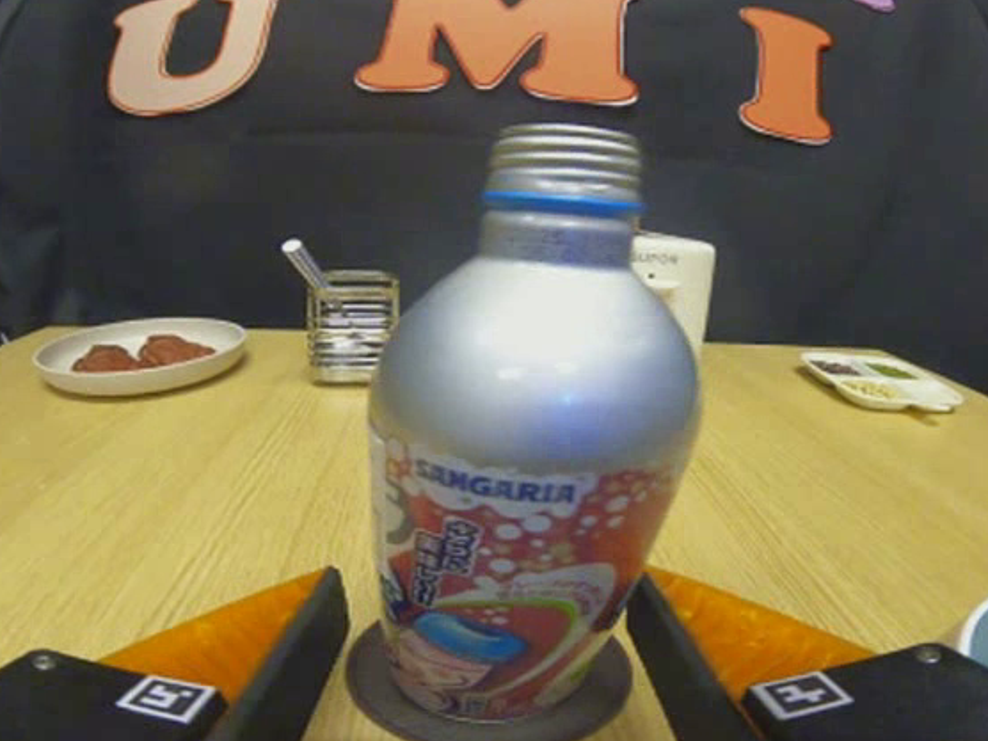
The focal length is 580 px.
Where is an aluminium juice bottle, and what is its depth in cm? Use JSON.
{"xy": [537, 432], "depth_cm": 9.9}
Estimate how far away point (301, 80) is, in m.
0.630
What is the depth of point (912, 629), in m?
0.174
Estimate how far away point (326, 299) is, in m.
0.460
